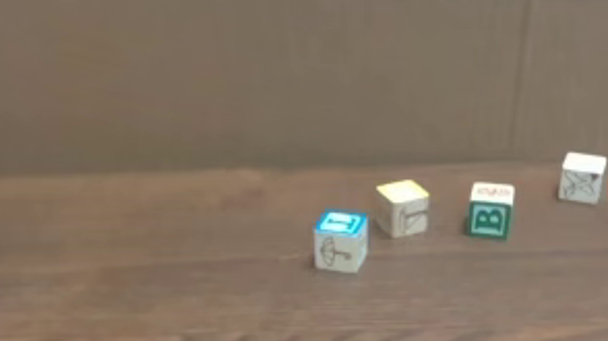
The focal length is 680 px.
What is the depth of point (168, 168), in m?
0.66
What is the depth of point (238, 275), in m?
0.46
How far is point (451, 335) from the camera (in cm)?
39.7
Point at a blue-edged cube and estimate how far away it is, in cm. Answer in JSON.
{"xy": [340, 226], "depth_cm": 45.3}
